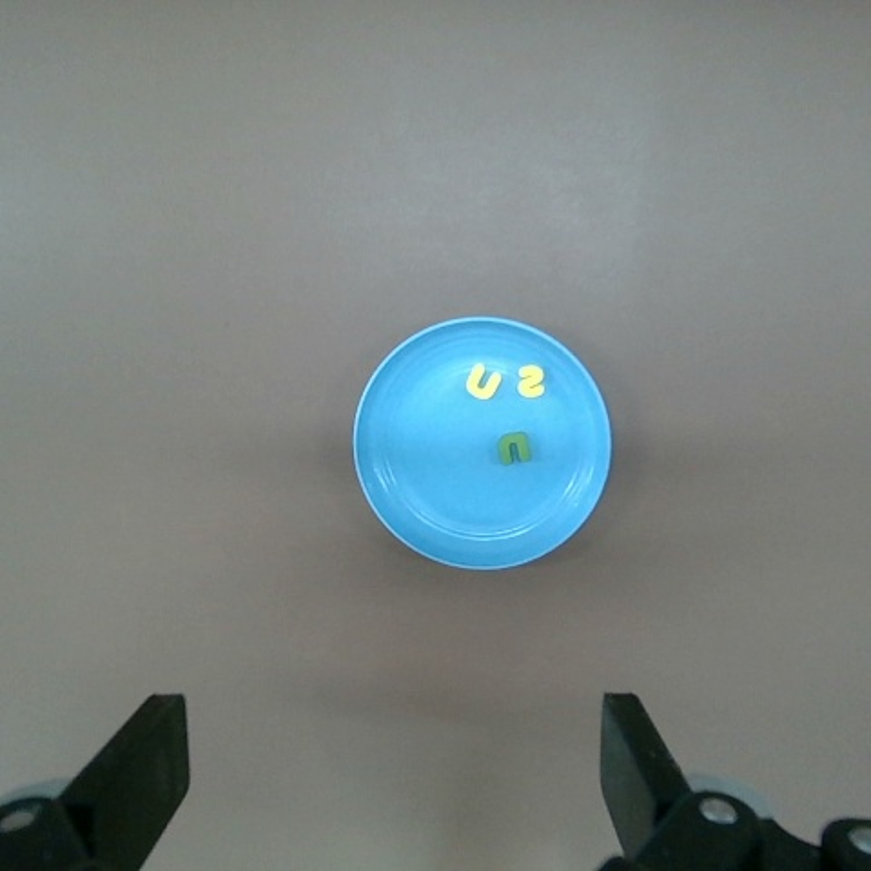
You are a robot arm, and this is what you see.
The blue plate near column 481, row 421 is the target. How far do I shift sideways and vertically to align? Right by 42 millimeters, then up by 44 millimeters.
What is the depth value of the blue plate? 557 millimeters.
